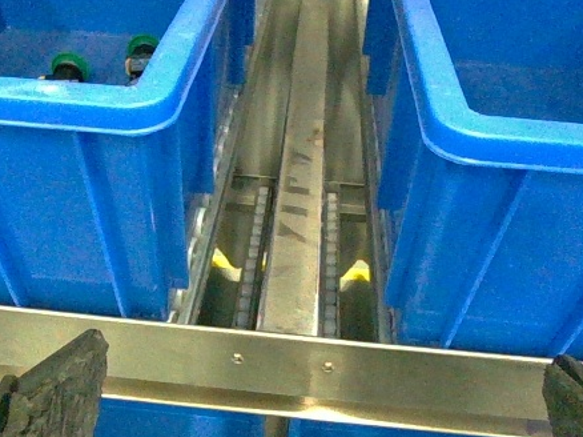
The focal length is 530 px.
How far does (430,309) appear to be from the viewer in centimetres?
29.6

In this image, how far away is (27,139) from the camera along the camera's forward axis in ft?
0.75

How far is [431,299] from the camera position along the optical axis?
0.952ft

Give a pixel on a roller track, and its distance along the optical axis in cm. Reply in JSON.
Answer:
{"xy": [297, 207], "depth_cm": 39.4}

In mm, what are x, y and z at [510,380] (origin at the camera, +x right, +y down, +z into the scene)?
(118, 87, 285)

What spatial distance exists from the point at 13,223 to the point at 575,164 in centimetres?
26.2

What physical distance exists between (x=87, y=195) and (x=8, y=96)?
56mm

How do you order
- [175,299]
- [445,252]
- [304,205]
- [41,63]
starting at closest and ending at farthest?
[445,252] < [175,299] < [304,205] < [41,63]

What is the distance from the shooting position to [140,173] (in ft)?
0.78

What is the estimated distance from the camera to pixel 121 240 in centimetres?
27.2

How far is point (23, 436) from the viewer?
7.4 centimetres

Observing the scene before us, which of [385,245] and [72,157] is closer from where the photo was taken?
[72,157]

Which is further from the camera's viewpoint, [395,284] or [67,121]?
[395,284]

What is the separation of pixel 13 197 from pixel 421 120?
0.20 metres

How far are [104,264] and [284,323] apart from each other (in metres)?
0.11

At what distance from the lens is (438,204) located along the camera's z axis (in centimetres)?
24.9

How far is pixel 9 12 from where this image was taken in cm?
62.4

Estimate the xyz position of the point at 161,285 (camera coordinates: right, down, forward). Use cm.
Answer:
(-7.4, 3.8, 29.7)
